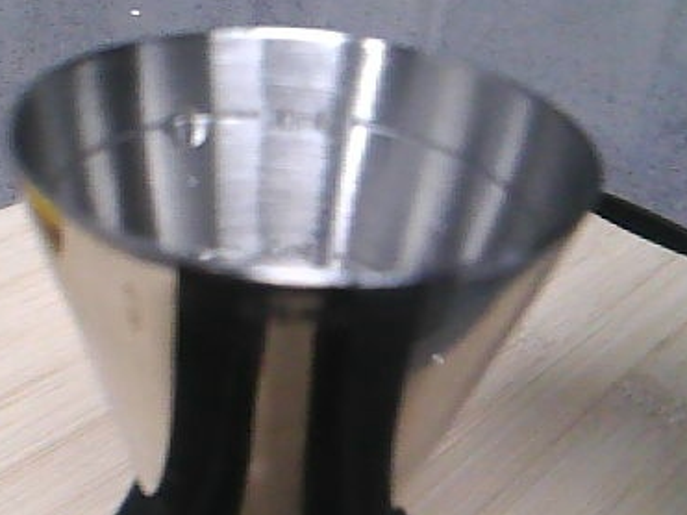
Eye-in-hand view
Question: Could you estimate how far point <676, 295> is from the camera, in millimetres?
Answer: Around 309 mm.

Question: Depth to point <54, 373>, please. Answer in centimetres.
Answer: Roughly 23.7 cm from the viewpoint.

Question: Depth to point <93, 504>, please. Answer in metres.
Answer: 0.205 m or so.

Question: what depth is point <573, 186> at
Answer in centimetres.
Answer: About 8.7 cm from the camera.

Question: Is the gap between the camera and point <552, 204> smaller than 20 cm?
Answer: yes

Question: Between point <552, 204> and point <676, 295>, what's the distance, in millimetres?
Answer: The distance is about 238 mm.

